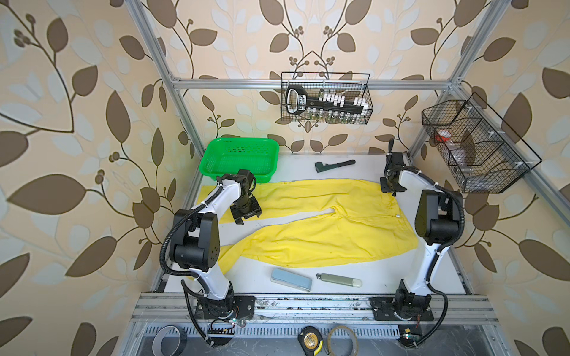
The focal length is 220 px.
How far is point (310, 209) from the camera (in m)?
0.995
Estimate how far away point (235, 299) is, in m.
0.762
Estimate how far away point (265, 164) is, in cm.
118.7
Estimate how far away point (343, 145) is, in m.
1.221
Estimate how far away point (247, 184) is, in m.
0.722
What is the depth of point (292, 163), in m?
1.238
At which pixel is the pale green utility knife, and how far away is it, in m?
(356, 282), 0.799 m
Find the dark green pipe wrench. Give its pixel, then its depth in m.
(319, 167), 1.160 m
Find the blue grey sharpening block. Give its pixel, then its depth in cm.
(280, 275), 78.4 cm
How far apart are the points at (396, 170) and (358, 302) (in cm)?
48.5
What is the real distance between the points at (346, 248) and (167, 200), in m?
0.787
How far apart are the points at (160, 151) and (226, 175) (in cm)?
41.5
